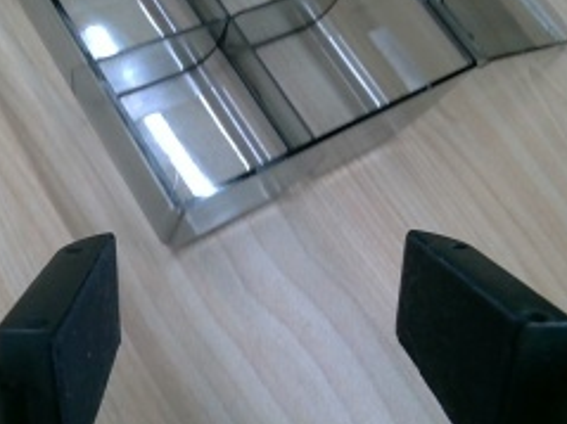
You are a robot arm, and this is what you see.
Can you measure point (340,114) to point (537,50), in inches? Digits only.
=> 5
Seen from the camera, which is farther off, point (527,46) or point (563,351)?
=> point (527,46)
what is distance of point (340,114) to the camera
Measure in inches. Digits only.
=> 9
At what distance from the camera does point (278,328) appear, in inches? Digits only.
=> 7
Less than 20 inches between the lens and point (537,50)?
=> Yep
Find the distance between point (202,287) and point (17,88). Measure in inches. Digits only.
=> 4
